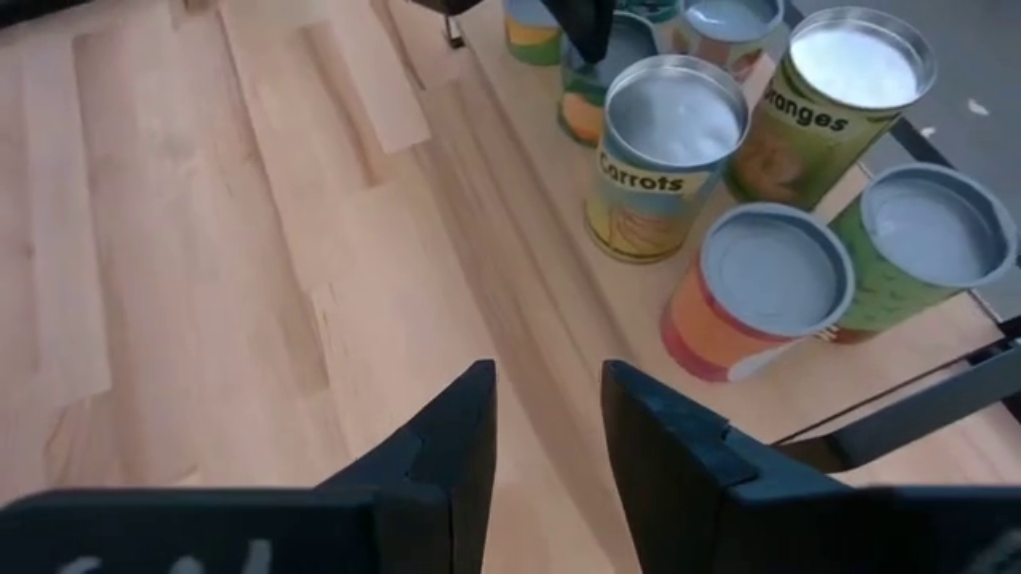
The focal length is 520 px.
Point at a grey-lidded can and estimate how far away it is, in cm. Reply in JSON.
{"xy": [675, 114], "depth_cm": 25.2}
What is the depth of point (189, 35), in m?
0.491
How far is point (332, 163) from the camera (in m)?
0.424
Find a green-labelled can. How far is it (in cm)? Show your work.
Position in the image: (927, 230)
Endpoints: (873, 181), (931, 306)
Apparent span = √((931 - 873)² + (306 - 181)²) = 138 px
Actual span ≈ 6.3 cm
Depth = focal length × actual span / apparent span = 520 × 6.3 / 138 = 23.7 cm
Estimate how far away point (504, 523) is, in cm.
31.3
